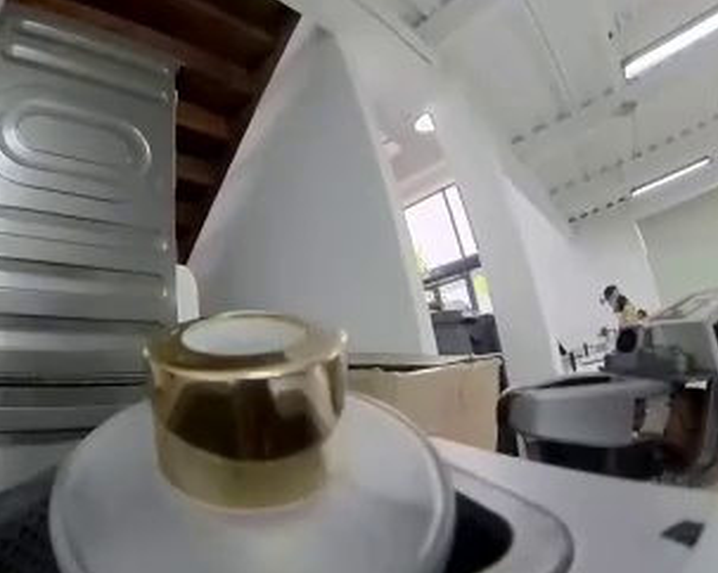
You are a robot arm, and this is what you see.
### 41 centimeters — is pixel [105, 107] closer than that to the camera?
no

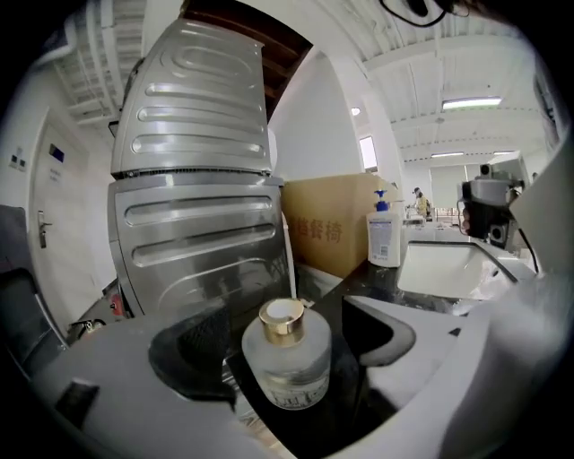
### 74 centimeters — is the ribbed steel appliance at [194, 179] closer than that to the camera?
yes

